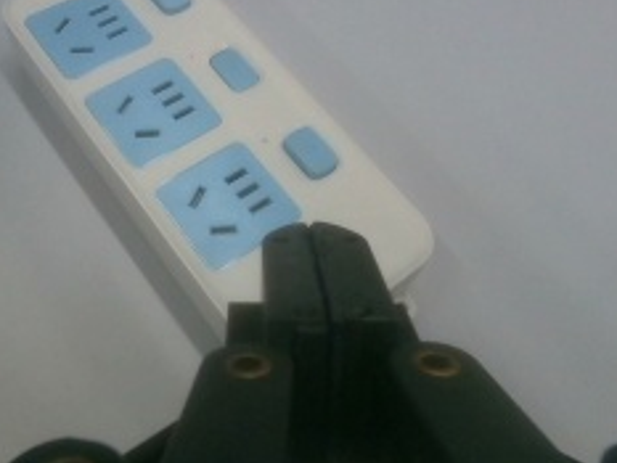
Q1. what is distance between the point at x=168, y=287 and the power strip @ x=189, y=115
Measure in inches.
A1. Approximately 2.3 in.

Q2. Could you estimate how far the point at x=168, y=287 is from the camera in inches?
A2. Approximately 7.5 in.

Q3. Next, the distance between the point at x=546, y=424 and the point at x=292, y=88. Measure in inches.
A3. Approximately 5.5 in.

